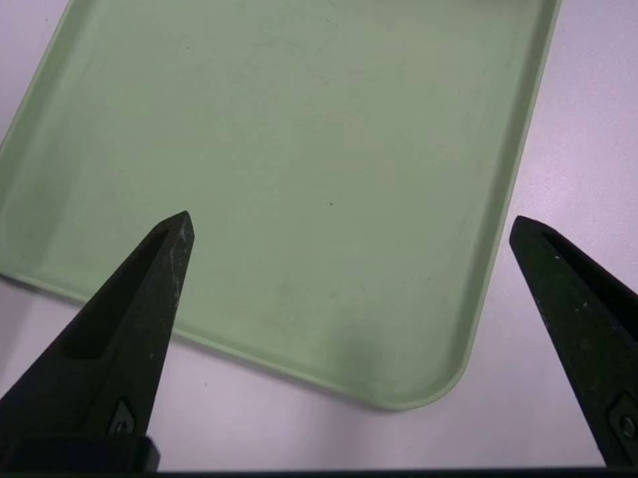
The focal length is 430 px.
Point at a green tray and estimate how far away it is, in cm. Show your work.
Position in the image: (311, 120)
Endpoints: (28, 91), (504, 213)
Span in pixels = √((504 - 28)² + (213 - 91)²) = 491 px
Actual span ≈ 27.3 cm
Distance from the camera = focal length × actual span / span in pixels = 430 × 27.3 / 491 = 23.9 cm
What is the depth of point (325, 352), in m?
0.217
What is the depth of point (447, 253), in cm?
22.2
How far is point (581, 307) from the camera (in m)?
0.090
